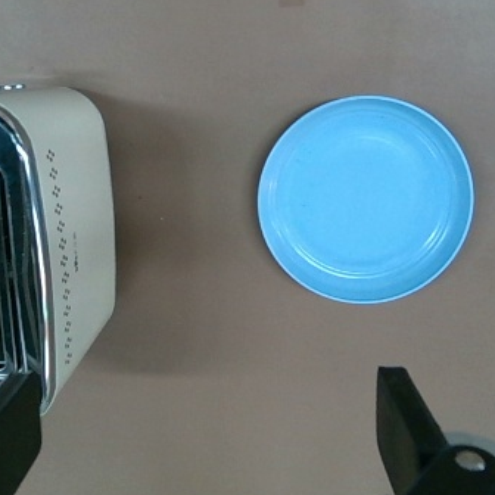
How far must you still advance to be level with the toaster near (2, 164)? Report lengths in centimetres. Return JSON.
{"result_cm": 21.5}
Is the blue plate near (366, 198) less than 20 centimeters from where the fingers end? Return JSON.
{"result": false}
Left or right of the gripper: the toaster near (2, 164)? Return JSON.
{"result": "left"}
on the wrist cam picture how far up or down is the toaster near (2, 164) from where the fingers aim
Report lengths in centimetres. Return JSON. Positive means down.
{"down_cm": -4.5}
